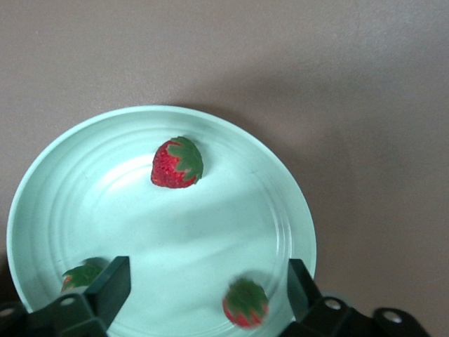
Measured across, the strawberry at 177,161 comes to 29 mm.
